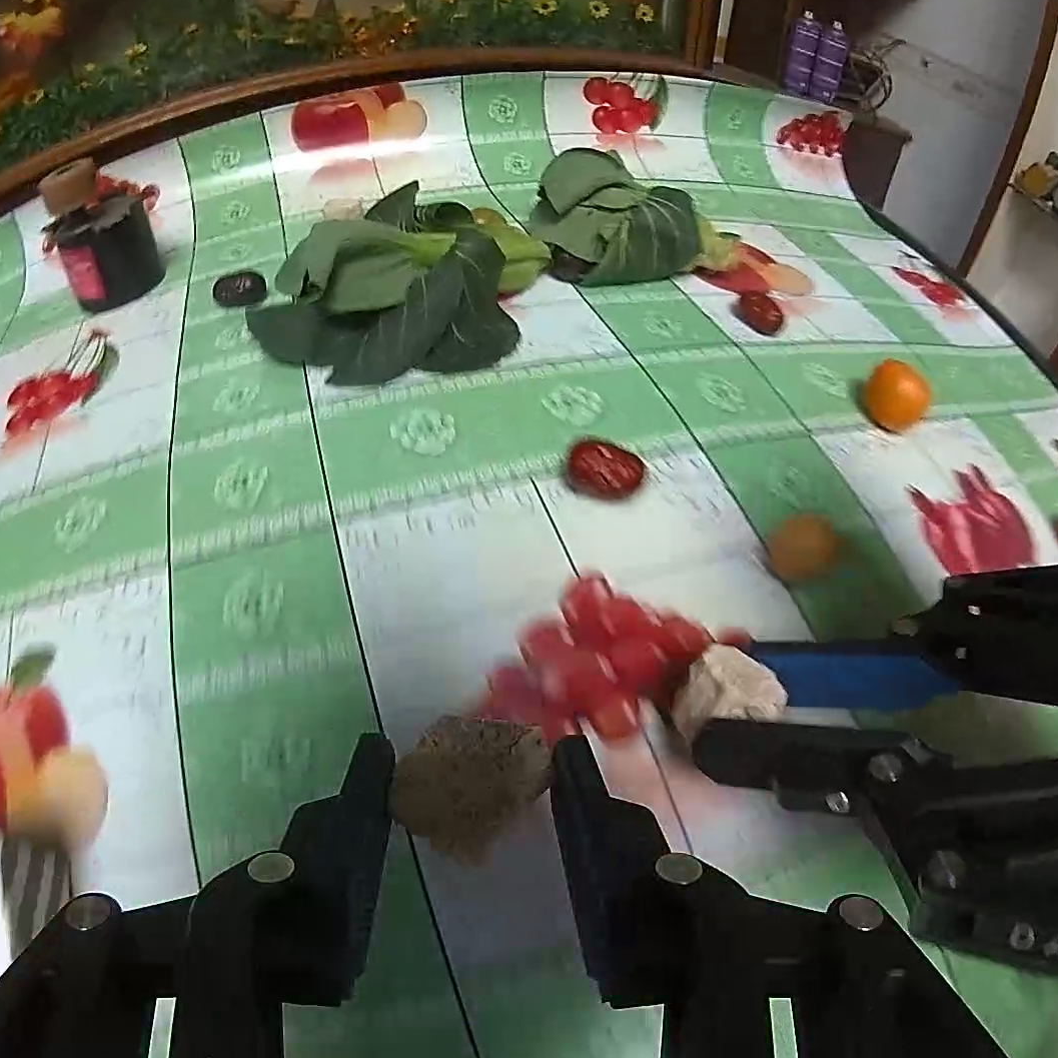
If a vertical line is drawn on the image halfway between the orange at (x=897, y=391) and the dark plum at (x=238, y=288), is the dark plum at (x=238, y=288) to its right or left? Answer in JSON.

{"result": "left"}

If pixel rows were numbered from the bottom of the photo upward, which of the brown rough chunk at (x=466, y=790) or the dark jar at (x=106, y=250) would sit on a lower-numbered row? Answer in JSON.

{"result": "the brown rough chunk"}

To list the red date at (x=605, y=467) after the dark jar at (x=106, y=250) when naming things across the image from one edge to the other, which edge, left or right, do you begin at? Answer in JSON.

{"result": "left"}

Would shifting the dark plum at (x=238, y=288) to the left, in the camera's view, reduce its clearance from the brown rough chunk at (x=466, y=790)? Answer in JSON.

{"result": "no"}

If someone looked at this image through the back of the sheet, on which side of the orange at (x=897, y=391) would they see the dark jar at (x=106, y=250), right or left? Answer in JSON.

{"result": "right"}

